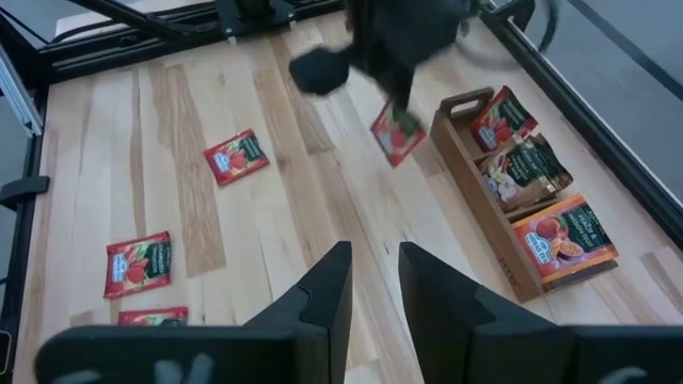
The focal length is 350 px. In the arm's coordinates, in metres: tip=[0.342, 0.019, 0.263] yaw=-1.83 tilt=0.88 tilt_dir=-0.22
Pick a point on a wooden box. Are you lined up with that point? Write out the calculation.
Wooden box: at (456, 132)
Spot straight below the gripper: (364, 347)
Error right in the picture ≈ 0.115 m
Error up in the picture ≈ 0.234 m
Picture right, in the arm's axes = (cos(yaw), sin(yaw)) = (cos(-1.83), sin(-1.83)) = (-0.256, -0.967)
Picture up, in the arm's axes = (-sin(yaw), cos(yaw)) = (0.967, -0.256)
Move = error right * picture right + error up * picture up = 0.115 * (-0.256, -0.967) + 0.234 * (0.967, -0.256) = (0.197, -0.171) m
Goal = tip + move = (0.342, 0.019) + (0.197, -0.171) = (0.539, -0.152) m
Distance to move = sqrt(0.197^2 + (-0.171)^2) = 0.261 m
Lined up (within 0.02 m)? 0.261 >= 0.02, so no
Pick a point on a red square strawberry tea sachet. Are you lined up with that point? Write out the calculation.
Red square strawberry tea sachet: at (397, 129)
Spot straight below the gripper: (364, 347)
Error right in the picture ≈ 0.041 m
Error up in the picture ≈ 0.222 m
Picture right, in the arm's axes = (cos(yaw), sin(yaw)) = (cos(-1.83), sin(-1.83)) = (-0.256, -0.967)
Picture up, in the arm's axes = (-sin(yaw), cos(yaw)) = (0.967, -0.256)
Move = error right * picture right + error up * picture up = 0.041 * (-0.256, -0.967) + 0.222 * (0.967, -0.256) = (0.204, -0.096) m
Goal = tip + move = (0.342, 0.019) + (0.204, -0.096) = (0.546, -0.077) m
Distance to move = sqrt(0.204^2 + (-0.096)^2) = 0.225 m
Lined up (within 0.02 m)? 0.225 >= 0.02, so no
